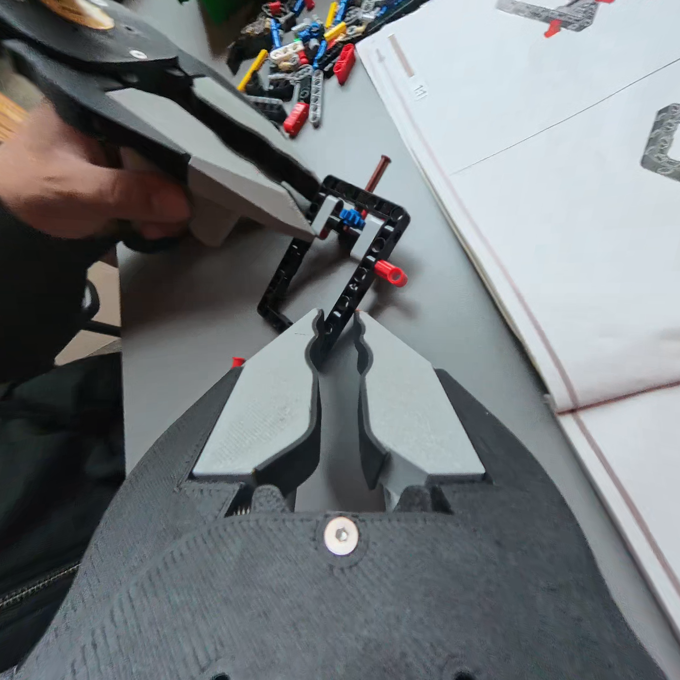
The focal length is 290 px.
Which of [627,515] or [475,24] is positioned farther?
[475,24]

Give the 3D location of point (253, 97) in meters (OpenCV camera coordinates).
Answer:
(-0.069, -0.194, 0.228)

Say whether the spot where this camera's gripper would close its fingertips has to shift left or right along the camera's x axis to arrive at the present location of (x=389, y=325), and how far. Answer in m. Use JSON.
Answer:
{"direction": "right", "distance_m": 0.027}

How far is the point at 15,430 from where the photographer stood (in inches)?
8.47

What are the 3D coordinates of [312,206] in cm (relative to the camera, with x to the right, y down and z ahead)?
(-1.6, -7.6, 16.2)

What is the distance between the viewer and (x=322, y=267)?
175mm

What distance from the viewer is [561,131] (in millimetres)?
139

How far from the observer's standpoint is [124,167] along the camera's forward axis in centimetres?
15.2

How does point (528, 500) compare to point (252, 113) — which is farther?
point (252, 113)

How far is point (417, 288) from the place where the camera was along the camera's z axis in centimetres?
15.0

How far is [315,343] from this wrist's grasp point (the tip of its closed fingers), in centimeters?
4.6

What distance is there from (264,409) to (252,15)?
0.355m

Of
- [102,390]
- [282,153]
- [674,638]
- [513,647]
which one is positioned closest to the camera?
[513,647]

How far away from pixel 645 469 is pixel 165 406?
0.244 meters

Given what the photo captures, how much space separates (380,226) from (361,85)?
0.439ft

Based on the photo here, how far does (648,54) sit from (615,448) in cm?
18.1

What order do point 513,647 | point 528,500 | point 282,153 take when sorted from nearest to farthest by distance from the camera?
point 513,647
point 528,500
point 282,153

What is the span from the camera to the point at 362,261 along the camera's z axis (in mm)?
141

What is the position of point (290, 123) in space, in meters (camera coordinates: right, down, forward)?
(-0.035, -0.154, 0.203)

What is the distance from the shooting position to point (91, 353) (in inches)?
50.42

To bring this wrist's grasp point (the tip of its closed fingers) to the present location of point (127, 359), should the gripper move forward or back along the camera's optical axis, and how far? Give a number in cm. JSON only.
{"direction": "forward", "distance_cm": 6.6}

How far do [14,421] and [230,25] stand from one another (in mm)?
396

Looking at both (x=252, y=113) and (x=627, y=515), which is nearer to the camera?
(x=627, y=515)

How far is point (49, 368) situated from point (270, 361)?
0.337 meters

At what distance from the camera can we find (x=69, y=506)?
0.644 feet

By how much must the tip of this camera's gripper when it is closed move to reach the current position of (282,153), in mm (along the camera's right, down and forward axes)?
(-32, -90, 6)

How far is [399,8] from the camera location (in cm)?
19.1
